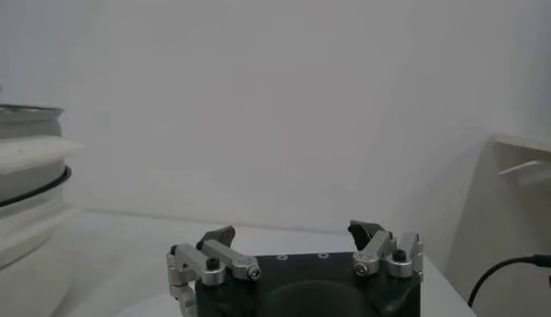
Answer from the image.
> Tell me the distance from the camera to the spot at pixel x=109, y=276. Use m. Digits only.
0.389
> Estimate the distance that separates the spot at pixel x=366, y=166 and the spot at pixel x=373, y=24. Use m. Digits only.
0.246
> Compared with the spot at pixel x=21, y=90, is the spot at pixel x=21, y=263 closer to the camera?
yes
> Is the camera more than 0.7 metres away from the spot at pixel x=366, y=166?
no
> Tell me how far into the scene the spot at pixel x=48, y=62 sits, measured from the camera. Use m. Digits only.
0.517
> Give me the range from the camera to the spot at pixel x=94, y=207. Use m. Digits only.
0.578
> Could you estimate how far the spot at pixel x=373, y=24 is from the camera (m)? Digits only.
0.476
